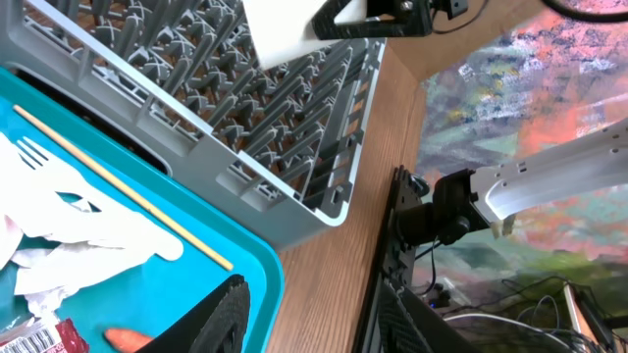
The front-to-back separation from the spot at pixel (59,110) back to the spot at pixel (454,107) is 65.8cm.
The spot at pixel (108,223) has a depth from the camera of 23.7cm.
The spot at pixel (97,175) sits 29.1cm from the camera.
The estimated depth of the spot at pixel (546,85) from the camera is 81.5cm.
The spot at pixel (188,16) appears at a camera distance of 41.0cm.
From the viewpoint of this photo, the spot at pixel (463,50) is 84.3cm away.
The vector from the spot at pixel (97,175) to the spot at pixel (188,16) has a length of 24.2cm.
